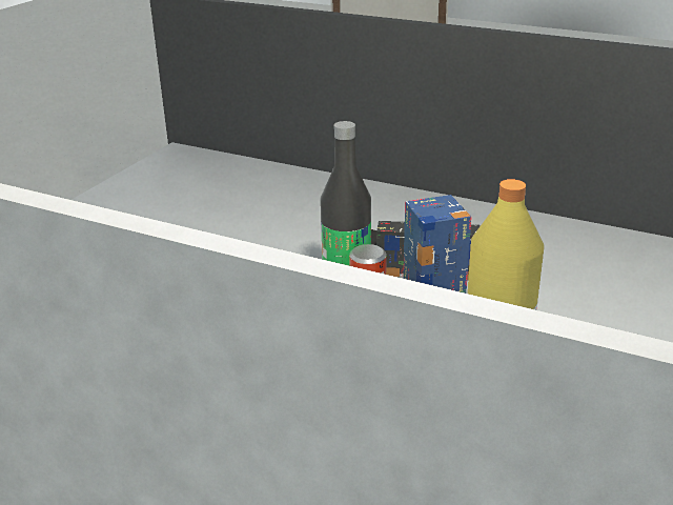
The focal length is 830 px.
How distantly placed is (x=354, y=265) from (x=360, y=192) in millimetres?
108

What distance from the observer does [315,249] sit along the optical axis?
147.5cm

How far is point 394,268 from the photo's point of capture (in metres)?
1.381

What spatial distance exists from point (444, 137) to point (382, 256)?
0.503 m

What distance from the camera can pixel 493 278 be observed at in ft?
3.230

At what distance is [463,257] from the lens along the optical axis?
1.153 metres

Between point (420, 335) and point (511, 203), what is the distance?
1.628 feet

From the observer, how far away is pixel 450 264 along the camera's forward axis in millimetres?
1154

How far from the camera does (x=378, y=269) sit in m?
1.182

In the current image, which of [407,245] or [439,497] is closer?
[439,497]

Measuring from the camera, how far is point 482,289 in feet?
3.289

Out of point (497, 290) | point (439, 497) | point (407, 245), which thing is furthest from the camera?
point (407, 245)

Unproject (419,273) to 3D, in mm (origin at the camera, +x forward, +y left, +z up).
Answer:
(1157, -116, -29)

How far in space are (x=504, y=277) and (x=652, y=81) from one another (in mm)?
612

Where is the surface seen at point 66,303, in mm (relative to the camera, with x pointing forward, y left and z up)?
(648, 210, -40)

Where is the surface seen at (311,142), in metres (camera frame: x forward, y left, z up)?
(1.754, 0.052, 0.233)

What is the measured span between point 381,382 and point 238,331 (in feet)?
0.356

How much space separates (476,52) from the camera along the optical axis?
1.500 metres

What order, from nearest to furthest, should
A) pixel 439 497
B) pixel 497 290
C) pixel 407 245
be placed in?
pixel 439 497 → pixel 497 290 → pixel 407 245

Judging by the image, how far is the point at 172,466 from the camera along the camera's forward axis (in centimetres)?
68.3

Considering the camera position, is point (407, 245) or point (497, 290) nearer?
point (497, 290)

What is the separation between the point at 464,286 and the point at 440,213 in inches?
4.69
